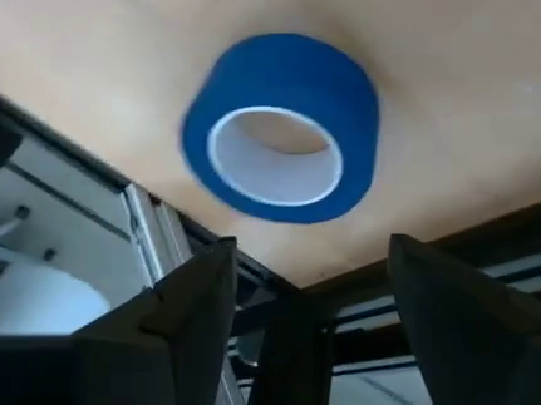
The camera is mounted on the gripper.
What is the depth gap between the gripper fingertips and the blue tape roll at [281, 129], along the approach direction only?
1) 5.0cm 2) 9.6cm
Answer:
1)
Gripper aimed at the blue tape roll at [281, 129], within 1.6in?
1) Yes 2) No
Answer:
1)
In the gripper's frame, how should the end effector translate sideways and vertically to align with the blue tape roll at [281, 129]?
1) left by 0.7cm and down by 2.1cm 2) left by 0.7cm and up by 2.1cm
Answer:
2)
